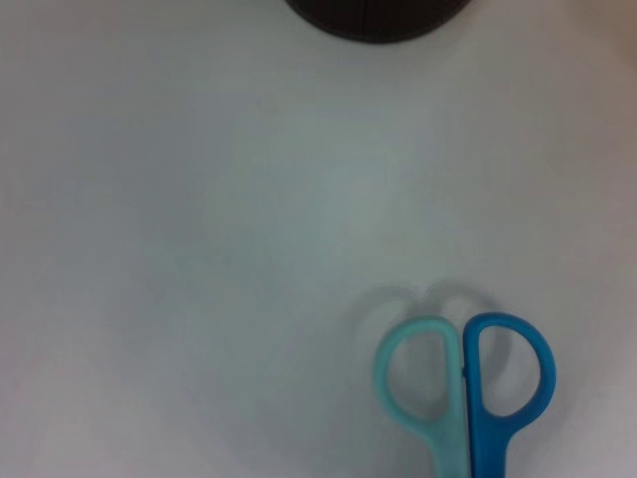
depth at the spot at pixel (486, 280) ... 8.0 inches
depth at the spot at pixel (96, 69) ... 8.5 inches
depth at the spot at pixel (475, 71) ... 8.2 inches
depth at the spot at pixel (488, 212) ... 8.1 inches
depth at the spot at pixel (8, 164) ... 8.5 inches
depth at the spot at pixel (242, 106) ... 8.4 inches
